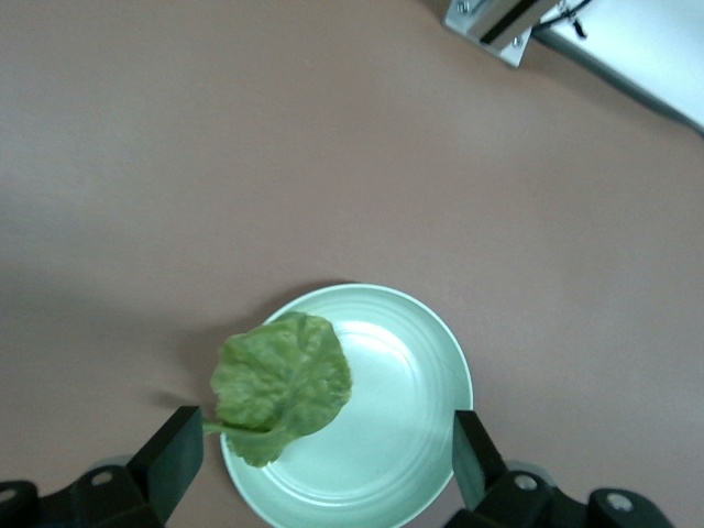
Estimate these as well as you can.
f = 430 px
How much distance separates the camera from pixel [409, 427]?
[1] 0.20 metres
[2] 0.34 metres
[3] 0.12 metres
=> [2] 0.34 metres
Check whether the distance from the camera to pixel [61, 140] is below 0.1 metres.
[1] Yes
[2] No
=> [2] No
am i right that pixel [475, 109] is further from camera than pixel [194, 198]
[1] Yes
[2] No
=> [1] Yes
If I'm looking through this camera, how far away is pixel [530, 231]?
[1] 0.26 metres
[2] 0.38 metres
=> [2] 0.38 metres
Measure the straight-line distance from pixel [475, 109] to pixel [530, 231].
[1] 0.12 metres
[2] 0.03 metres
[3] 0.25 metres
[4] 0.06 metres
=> [1] 0.12 metres
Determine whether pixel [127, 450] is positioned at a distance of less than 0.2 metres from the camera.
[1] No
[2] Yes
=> [1] No
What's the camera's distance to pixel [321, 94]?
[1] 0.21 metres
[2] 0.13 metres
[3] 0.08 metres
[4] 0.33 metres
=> [4] 0.33 metres
